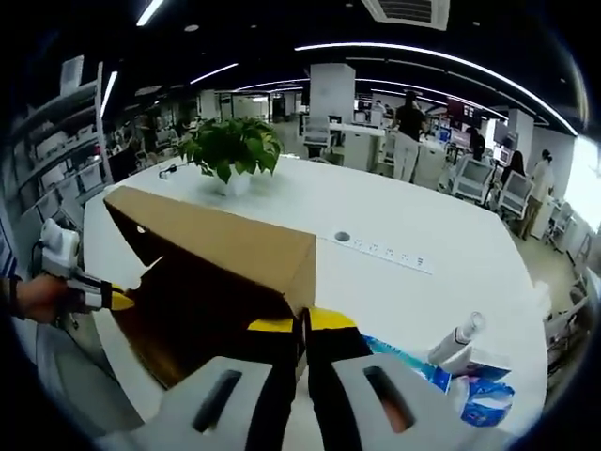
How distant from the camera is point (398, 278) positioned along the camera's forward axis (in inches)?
14.92

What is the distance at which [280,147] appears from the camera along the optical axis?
0.742m

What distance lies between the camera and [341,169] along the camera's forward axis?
97.2 centimetres

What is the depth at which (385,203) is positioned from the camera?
667 millimetres

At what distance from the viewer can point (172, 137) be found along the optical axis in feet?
14.881

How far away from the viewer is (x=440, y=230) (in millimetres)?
523

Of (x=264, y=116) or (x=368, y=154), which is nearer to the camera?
(x=368, y=154)

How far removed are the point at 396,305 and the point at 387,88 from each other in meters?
6.065

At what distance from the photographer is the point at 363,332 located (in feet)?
0.931

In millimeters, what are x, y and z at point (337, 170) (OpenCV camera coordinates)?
(181, -259, 962)

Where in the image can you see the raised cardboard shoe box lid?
(225, 253)

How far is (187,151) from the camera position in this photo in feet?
1.884

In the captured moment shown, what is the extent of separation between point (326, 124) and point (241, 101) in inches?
151.61

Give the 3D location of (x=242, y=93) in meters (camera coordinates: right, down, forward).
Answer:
(-1.852, -4.056, 5.096)

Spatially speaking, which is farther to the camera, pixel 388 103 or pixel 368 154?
pixel 388 103

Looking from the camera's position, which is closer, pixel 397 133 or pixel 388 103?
pixel 397 133

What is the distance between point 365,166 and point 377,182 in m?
2.278

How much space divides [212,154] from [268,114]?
579.6 centimetres
